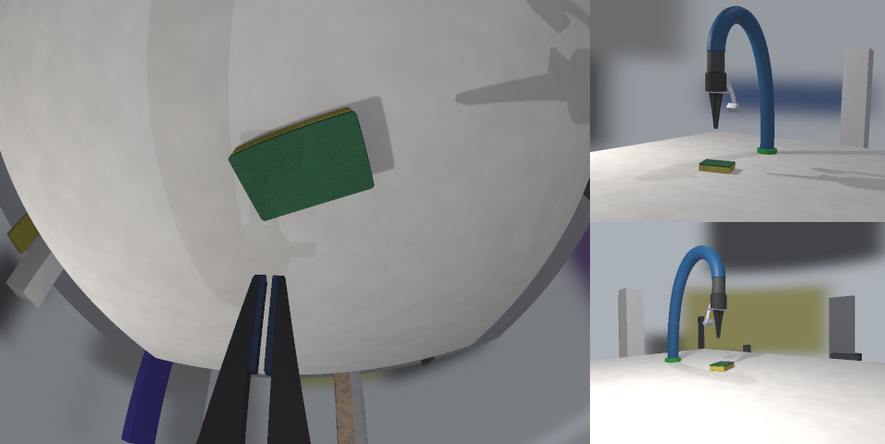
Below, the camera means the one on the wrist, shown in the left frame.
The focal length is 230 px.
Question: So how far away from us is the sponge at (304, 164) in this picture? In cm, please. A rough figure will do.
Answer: 18 cm

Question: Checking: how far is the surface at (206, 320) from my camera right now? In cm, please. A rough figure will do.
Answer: 41 cm

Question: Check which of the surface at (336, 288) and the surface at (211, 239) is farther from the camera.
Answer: The surface at (336, 288)

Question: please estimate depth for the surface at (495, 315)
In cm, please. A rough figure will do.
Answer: 45 cm

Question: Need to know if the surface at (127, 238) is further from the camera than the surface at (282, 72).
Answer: Yes

